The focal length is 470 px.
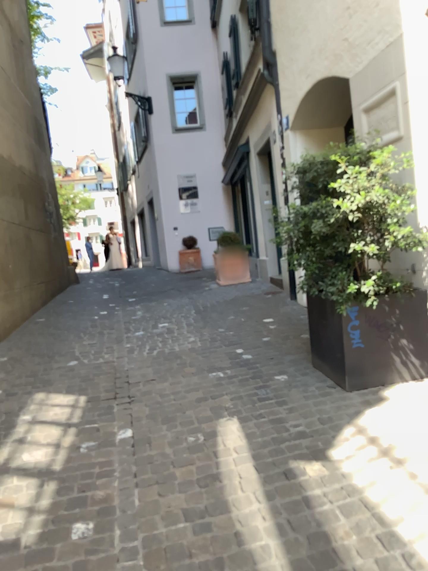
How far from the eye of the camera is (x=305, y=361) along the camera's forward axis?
3787mm

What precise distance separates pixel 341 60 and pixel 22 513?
4.05m

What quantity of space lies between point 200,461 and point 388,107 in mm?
2786

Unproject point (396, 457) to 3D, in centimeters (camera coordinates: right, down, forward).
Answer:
(88, 84, 226)

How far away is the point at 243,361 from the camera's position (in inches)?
156

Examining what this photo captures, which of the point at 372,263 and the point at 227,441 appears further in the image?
the point at 372,263

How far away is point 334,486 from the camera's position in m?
2.10

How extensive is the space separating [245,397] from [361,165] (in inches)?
68.9

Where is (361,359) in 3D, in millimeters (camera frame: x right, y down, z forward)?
(965, 496, 3086)

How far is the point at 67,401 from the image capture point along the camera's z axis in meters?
3.39

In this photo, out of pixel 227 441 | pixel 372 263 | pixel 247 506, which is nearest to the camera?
pixel 247 506

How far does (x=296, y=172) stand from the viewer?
339cm

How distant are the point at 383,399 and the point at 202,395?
1.22m

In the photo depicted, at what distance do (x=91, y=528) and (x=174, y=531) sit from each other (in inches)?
14.5

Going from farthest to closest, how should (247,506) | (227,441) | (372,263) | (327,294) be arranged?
(327,294), (372,263), (227,441), (247,506)

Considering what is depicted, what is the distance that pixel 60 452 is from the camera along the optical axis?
2.65m

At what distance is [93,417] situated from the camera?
3.11 m

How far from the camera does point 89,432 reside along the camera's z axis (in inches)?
114

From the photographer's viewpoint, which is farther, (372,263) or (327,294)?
(327,294)

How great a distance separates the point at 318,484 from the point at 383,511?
316mm

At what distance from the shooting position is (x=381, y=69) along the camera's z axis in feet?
11.4

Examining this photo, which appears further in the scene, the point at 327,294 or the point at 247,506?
the point at 327,294

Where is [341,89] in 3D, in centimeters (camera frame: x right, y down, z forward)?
(120, -185, 445)
